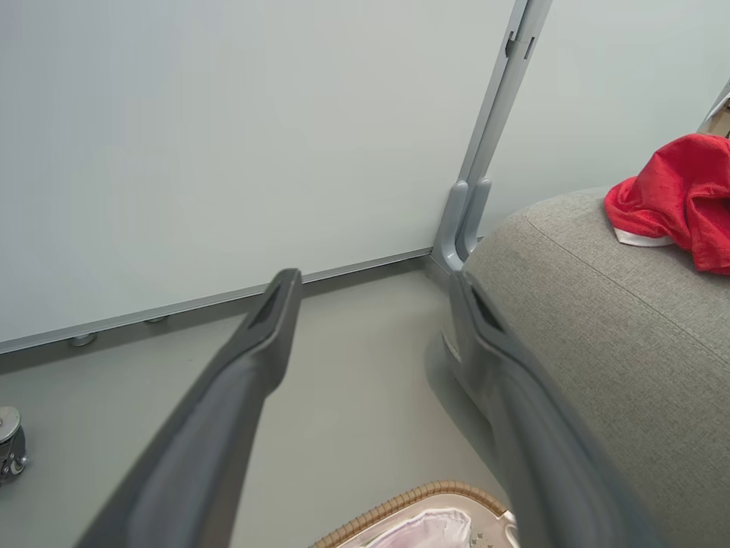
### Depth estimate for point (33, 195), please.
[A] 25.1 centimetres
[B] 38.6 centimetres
[B] 38.6 centimetres

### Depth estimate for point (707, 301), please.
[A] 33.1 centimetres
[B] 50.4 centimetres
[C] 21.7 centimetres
[A] 33.1 centimetres

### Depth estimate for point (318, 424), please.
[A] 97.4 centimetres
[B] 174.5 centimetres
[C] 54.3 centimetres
[C] 54.3 centimetres

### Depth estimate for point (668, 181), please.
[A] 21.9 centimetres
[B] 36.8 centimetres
[B] 36.8 centimetres

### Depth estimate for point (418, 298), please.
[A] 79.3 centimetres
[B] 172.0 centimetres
[A] 79.3 centimetres

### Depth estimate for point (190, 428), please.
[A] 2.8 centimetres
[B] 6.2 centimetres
[B] 6.2 centimetres

